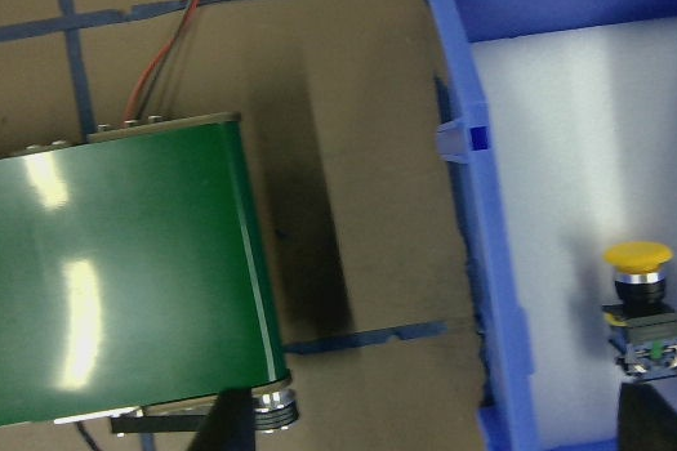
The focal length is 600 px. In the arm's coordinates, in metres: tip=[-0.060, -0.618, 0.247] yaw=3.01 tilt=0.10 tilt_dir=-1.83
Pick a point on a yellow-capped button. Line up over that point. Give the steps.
Yellow-capped button: pixel (636, 257)
Going straight down, the gripper lands at: (403, 271)
Error right in the picture ~ 0.135 m
Error up in the picture ~ 0.014 m
Picture right, in the arm's axes = (cos(yaw), sin(yaw)) = (cos(3.01), sin(3.01)) = (-0.991, 0.131)
Picture up, in the arm's axes = (-sin(yaw), cos(yaw)) = (-0.131, -0.991)
Move = error right * picture right + error up * picture up = 0.135 * (-0.991, 0.131) + 0.014 * (-0.131, -0.991) = (-0.136, 0.004) m
Goal = tip + move = (-0.060, -0.618) + (-0.136, 0.004) = (-0.196, -0.614) m
Distance to move = sqrt((-0.136)**2 + 0.004**2) = 0.136 m
Lined up to begin with (within 0.02 m)? 0.136 >= 0.02, so no
